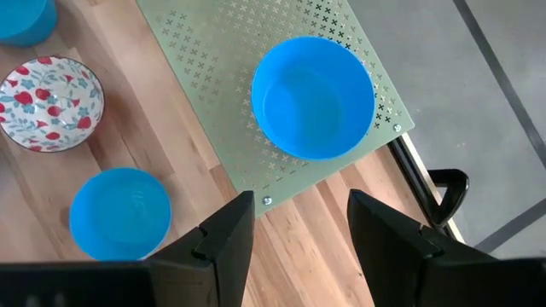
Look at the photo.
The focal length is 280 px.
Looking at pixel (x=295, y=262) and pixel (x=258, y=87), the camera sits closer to pixel (x=258, y=87).
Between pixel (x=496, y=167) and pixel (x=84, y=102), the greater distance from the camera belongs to pixel (x=496, y=167).
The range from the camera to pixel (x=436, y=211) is 44.3 centimetres.
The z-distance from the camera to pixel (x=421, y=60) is 149.6 centimetres.
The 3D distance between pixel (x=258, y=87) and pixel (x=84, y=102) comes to 27.7 centimetres.
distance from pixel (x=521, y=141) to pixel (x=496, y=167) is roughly 23.2 centimetres
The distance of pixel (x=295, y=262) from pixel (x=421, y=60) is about 147.9 centimetres.
